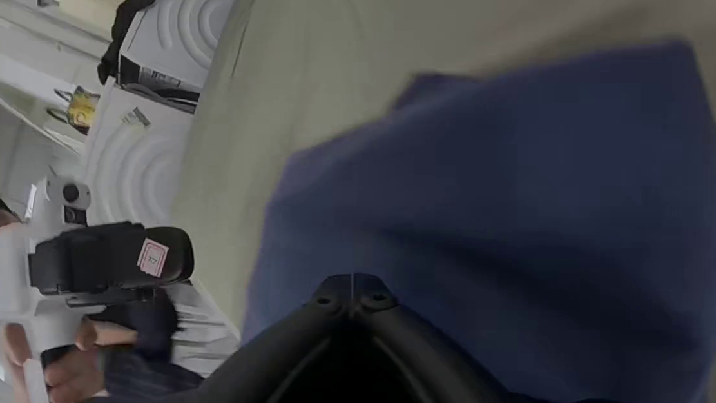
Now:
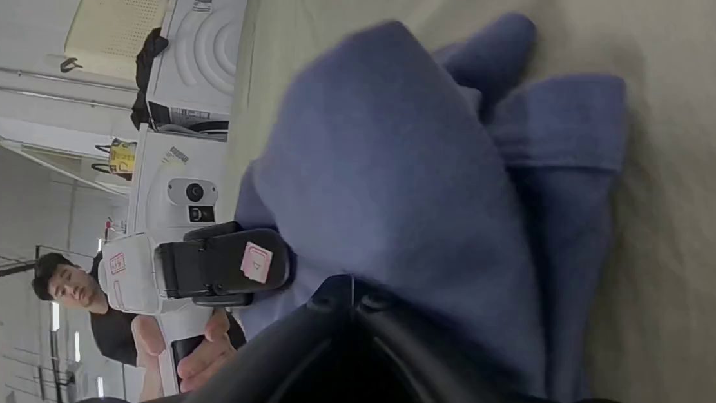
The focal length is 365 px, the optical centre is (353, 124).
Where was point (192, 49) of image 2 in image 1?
[177, 12]
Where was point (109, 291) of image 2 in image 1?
moved
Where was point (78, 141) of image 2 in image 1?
[37, 81]
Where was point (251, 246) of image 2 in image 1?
moved
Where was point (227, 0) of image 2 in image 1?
out of view
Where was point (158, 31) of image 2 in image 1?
out of view
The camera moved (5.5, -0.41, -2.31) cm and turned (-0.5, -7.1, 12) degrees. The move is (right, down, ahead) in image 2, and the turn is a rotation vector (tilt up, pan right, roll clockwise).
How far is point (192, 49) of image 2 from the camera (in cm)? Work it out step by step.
Same point in image 1: (177, 12)
Lens distortion: too large to triangulate
Estimated depth ≈ 132.0 cm
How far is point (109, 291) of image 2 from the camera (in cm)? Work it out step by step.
Same point in image 1: it moved, so can't triangulate
Estimated depth ≈ 22.6 cm
